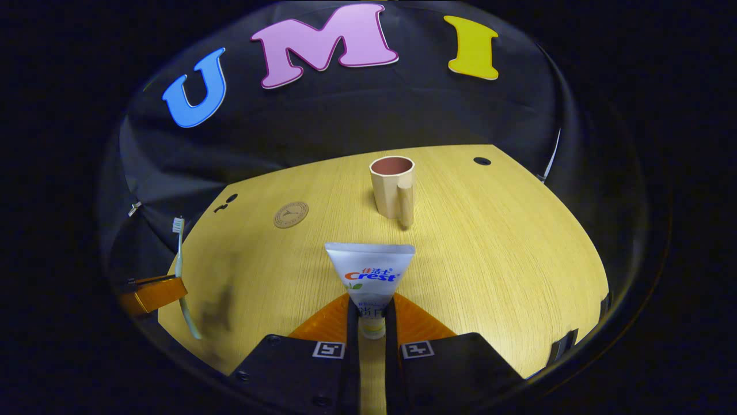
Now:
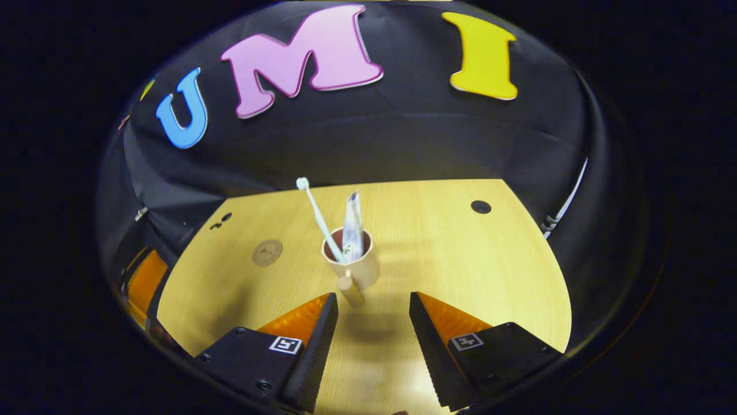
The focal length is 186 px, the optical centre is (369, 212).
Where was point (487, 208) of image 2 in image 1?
[487, 162]
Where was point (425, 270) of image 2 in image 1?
[455, 202]
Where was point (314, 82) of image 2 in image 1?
[342, 60]
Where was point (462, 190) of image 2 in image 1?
[463, 151]
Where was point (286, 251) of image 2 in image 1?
[313, 208]
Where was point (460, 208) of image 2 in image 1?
[466, 162]
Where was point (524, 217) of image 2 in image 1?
[520, 169]
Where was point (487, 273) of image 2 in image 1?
[505, 203]
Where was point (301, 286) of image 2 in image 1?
[344, 232]
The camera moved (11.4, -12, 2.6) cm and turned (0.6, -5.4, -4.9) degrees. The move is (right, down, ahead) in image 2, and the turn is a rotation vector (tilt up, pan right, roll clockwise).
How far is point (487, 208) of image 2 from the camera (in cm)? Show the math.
Match in image 1: (487, 162)
Lens distortion: too large to triangulate
Depth by eye: about 41.1 cm
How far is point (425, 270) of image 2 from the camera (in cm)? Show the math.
Match in image 1: (455, 202)
Lens distortion: too large to triangulate
Depth by eye: about 31.6 cm
